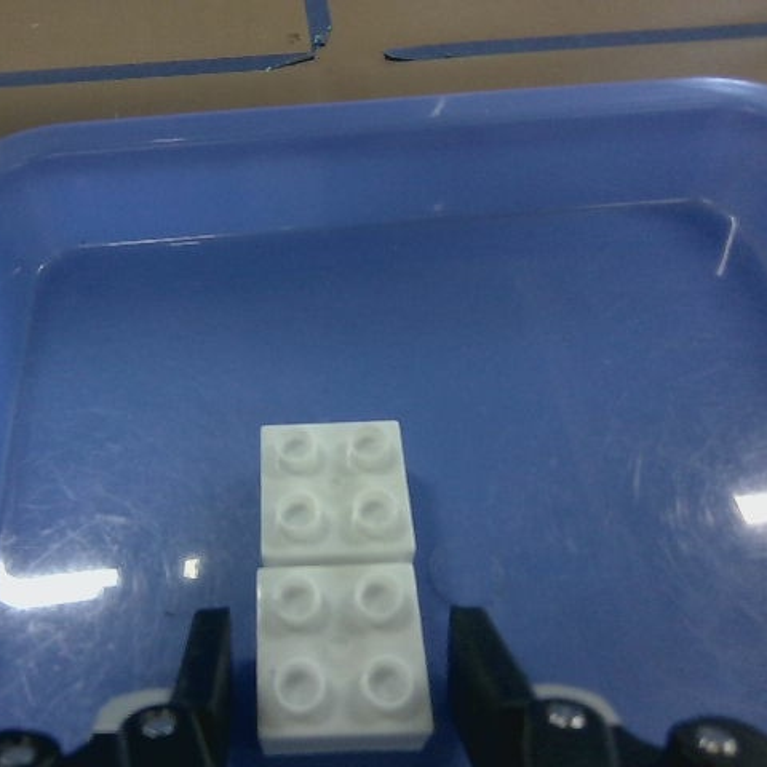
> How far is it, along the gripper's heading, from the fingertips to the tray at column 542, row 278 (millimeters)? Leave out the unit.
70
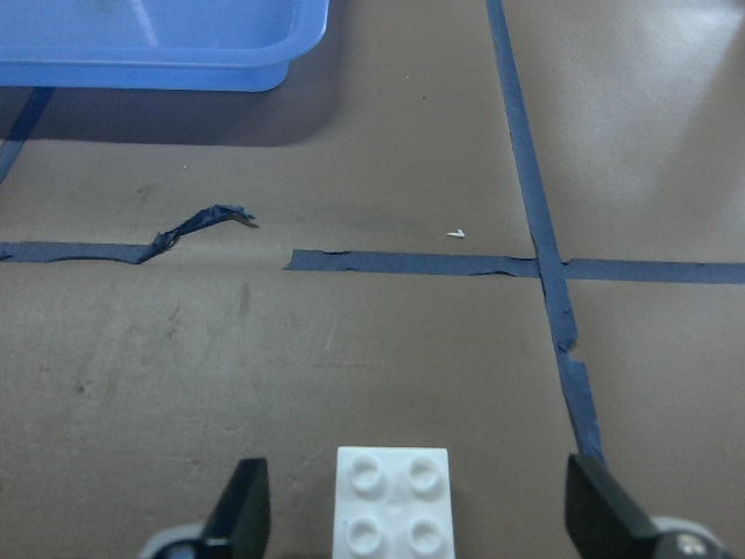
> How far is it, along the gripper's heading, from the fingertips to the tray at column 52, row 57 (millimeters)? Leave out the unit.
92
